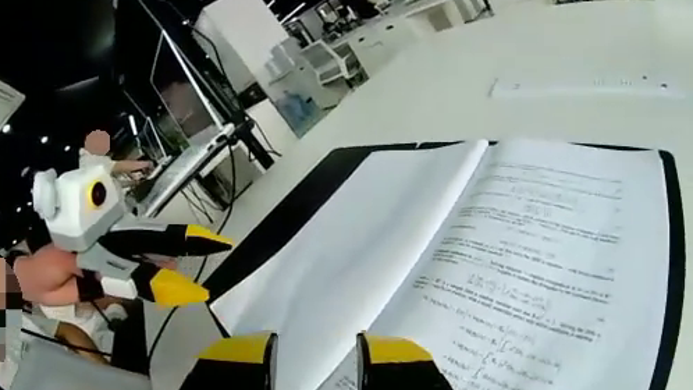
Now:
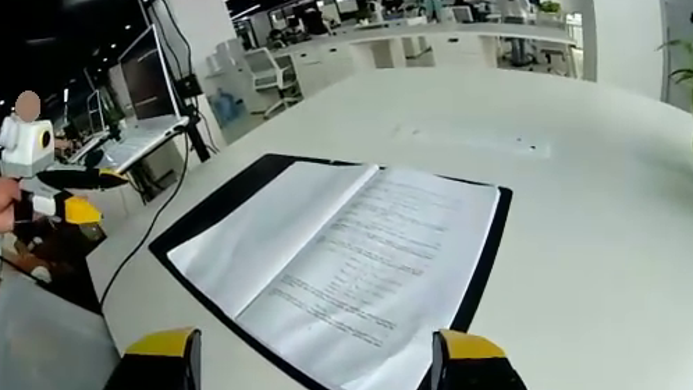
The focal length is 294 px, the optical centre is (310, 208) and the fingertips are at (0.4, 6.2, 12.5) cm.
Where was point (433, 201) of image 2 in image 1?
[582, 188]
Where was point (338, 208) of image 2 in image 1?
[446, 213]
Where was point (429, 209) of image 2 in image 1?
[580, 203]
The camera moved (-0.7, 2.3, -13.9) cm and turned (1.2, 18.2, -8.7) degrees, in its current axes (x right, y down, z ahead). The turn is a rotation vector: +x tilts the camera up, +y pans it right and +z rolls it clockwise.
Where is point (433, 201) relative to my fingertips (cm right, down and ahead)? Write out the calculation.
In image 1: (582, 188)
Lens distortion: too large to triangulate
Estimated depth ≈ 33.8 cm
Right of the camera ≈ 15.0 cm
Down from the camera ≈ -0.9 cm
From the fingertips = (right, down, depth) − fingertips = (15.0, -0.9, 33.8) − (0.4, 6.2, 12.5) = (14.6, -7.1, 21.3) cm
Between the fingers? no
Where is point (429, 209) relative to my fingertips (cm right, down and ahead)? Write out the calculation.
In image 1: (580, 203)
Lens distortion: too large to triangulate
Estimated depth ≈ 32.8 cm
Right of the camera ≈ 14.0 cm
Down from the camera ≈ 0.2 cm
From the fingertips = (right, down, depth) − fingertips = (14.0, 0.2, 32.8) − (0.4, 6.2, 12.5) = (13.6, -6.0, 20.3) cm
Between the fingers? no
